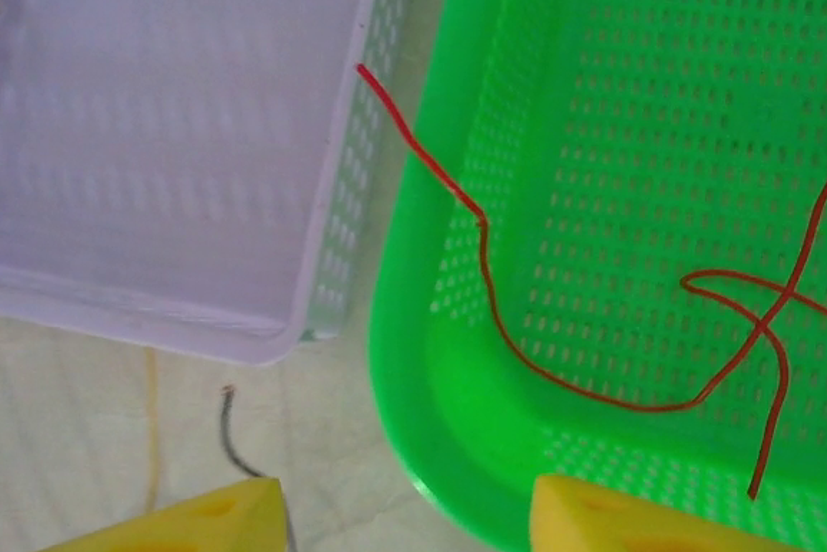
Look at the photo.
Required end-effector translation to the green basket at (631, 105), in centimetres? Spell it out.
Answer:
Eleven centimetres to the right, four centimetres up and twenty centimetres forward
